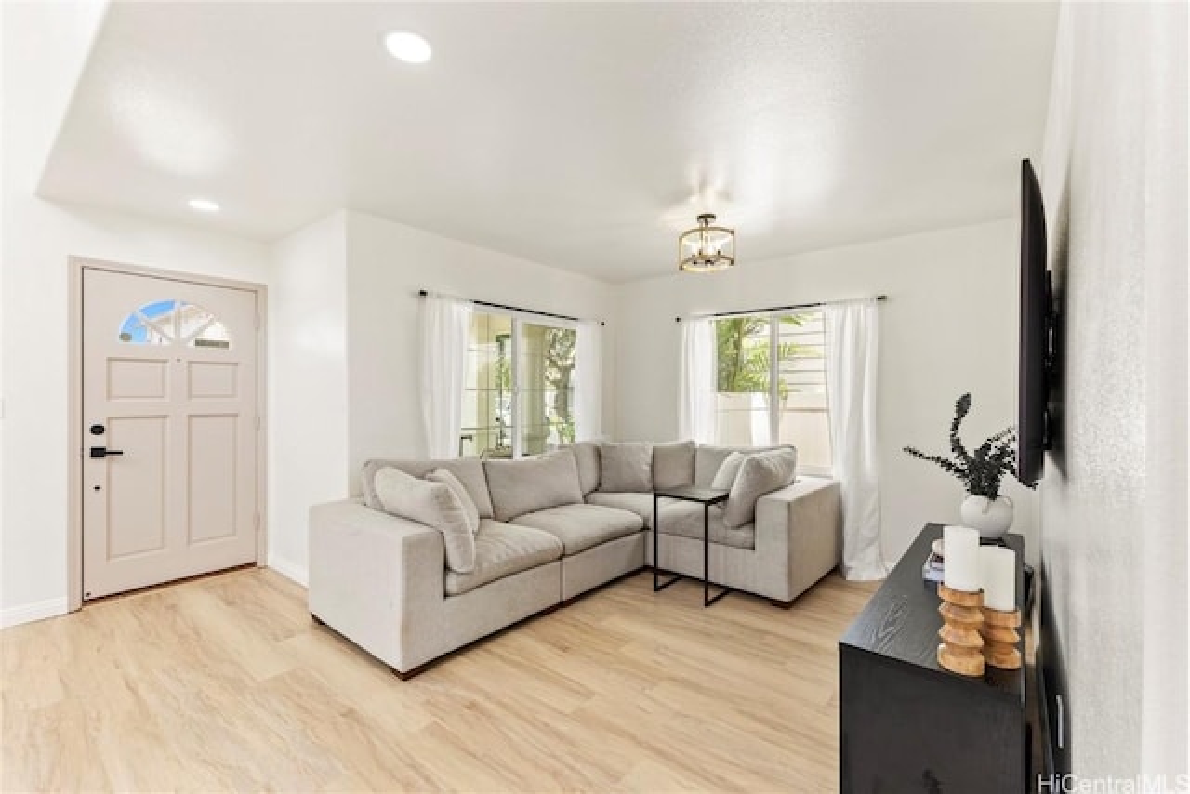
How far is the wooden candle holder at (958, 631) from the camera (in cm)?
123.4
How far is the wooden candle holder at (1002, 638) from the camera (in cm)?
127.0
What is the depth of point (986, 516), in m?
2.404
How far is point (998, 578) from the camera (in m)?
1.300
